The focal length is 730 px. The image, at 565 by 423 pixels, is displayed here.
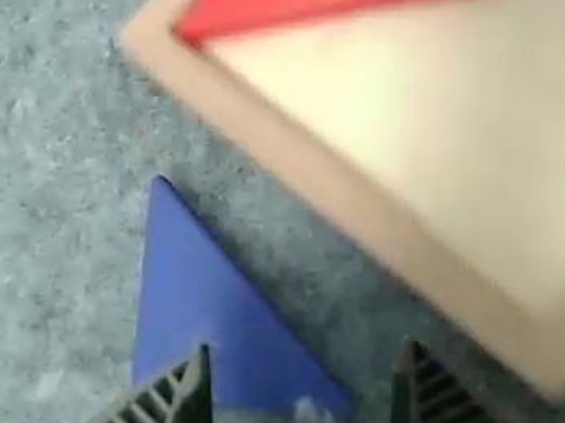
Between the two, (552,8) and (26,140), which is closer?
(552,8)

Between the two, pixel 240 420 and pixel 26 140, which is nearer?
pixel 240 420

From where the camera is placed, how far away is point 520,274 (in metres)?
0.136

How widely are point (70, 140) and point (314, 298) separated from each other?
0.218ft

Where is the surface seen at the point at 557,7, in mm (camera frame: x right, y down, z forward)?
(51, -38, 141)

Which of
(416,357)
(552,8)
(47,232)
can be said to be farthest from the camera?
(47,232)

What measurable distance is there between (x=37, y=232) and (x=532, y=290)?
10.5cm

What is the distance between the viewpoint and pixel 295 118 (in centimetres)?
15.1

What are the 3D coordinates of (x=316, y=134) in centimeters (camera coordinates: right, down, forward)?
(0.7, -1.5, 14.9)

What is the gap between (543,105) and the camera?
13.9 centimetres

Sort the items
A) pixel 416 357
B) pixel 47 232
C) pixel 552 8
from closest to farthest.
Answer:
pixel 416 357 < pixel 552 8 < pixel 47 232

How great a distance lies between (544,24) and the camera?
0.141 meters

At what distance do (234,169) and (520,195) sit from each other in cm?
5.7

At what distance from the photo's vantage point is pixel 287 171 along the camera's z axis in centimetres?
14.8

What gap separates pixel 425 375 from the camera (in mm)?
118

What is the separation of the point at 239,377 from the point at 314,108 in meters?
0.056

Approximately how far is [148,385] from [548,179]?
8.1 cm

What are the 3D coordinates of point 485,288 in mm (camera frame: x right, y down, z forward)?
(37, 14, 136)

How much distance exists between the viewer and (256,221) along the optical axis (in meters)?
0.152

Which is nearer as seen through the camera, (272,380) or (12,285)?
(272,380)

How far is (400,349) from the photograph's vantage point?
141 millimetres

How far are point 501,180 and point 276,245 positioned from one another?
0.045m

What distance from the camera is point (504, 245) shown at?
0.450 ft
